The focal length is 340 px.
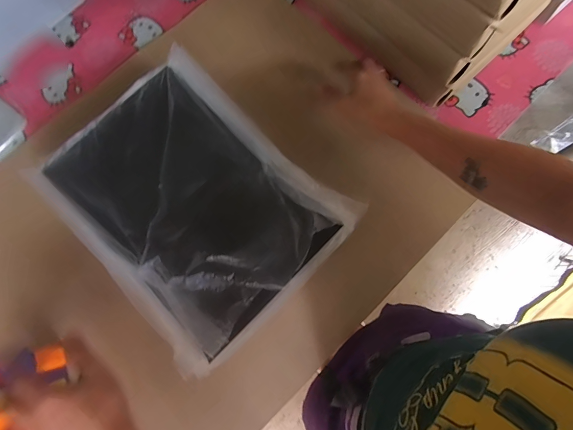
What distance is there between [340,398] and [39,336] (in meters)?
0.45

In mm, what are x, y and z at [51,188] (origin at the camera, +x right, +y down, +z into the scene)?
(-346, -39, 497)

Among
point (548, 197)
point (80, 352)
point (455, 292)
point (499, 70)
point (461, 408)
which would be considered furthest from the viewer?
point (455, 292)

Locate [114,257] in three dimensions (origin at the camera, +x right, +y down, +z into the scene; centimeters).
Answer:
(-23.9, 5.8, 46.9)

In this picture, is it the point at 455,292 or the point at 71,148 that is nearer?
the point at 71,148

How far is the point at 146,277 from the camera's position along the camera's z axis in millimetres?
452

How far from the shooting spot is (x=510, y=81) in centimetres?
60.0

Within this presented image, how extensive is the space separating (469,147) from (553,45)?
391mm

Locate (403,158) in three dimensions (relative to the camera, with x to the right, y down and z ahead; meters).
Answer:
(0.161, -0.078, 0.464)

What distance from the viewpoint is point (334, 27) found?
2.090 ft

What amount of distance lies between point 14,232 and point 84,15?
0.46 m

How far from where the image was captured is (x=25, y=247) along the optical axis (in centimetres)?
50.3

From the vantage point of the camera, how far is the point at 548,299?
127.7 cm

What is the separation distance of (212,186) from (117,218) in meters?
0.14

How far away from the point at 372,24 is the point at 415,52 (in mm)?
88

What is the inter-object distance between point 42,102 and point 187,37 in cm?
30.7

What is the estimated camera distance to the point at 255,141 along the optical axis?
49.8 cm

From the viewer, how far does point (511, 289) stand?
137.9 cm

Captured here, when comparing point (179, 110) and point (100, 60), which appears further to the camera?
point (100, 60)

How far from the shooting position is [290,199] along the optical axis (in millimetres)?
472

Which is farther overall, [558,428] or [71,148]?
[71,148]

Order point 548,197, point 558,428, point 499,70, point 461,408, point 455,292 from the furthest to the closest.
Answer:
1. point 455,292
2. point 499,70
3. point 548,197
4. point 461,408
5. point 558,428

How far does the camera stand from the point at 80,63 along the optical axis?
65.1 cm
